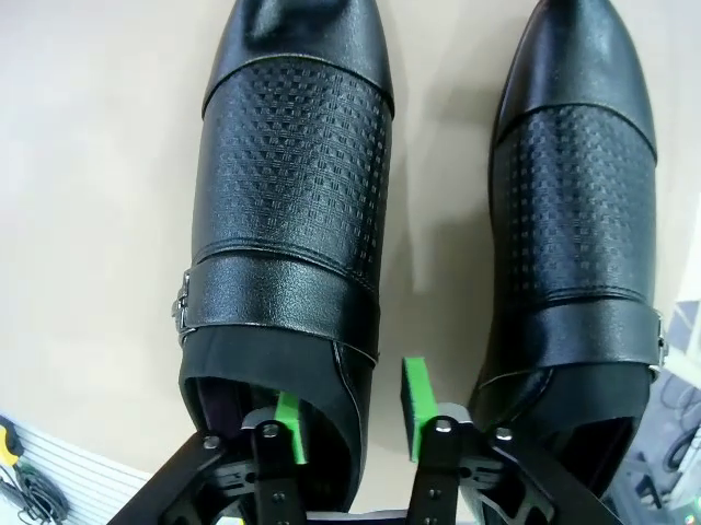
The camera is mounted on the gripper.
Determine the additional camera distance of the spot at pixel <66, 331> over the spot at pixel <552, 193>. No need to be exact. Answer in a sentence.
The difference in camera distance, the spot at pixel <66, 331> minus the spot at pixel <552, 193>, is 11 cm.
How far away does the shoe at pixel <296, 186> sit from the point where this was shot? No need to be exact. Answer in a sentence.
From the viewpoint of this photo, the shoe at pixel <296, 186> is 12 cm away.
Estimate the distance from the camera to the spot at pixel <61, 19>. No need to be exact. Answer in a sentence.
The depth at the spot at pixel <61, 19> is 16 cm.
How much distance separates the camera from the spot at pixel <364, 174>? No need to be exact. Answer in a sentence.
Along the camera's viewing axis, the spot at pixel <364, 174> is 14 cm out.
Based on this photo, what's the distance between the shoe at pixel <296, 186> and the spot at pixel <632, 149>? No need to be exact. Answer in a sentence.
A string stretched from the shoe at pixel <296, 186> to the spot at pixel <632, 149> would measure 13 cm.
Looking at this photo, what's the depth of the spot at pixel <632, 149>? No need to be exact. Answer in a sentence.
The depth of the spot at pixel <632, 149> is 12 cm.
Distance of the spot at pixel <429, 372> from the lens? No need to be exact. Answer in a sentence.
Looking through the camera, the spot at pixel <429, 372> is about 22 cm away.
